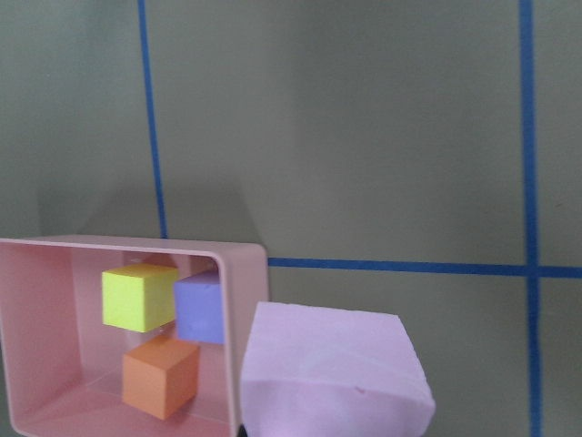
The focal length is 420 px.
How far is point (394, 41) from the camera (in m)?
0.39
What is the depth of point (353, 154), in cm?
41.2
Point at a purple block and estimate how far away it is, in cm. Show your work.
Pixel: (328, 372)
Edges: (242, 369), (422, 369)
Span in the image = 422 - 242 = 180 px
True span ≈ 5.1 cm
Depth = focal length × true span / span in the image = 420 × 5.1 / 180 = 11.9 cm
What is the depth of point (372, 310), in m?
0.42
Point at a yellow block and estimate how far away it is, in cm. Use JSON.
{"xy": [138, 290], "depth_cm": 45.6}
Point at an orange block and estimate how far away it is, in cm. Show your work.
Pixel: (160, 369)
Edges: (160, 335), (160, 418)
Span in the image = 418 - 335 = 83 px
True span ≈ 9.5 cm
Depth = focal length × true span / span in the image = 420 × 9.5 / 83 = 48.1 cm
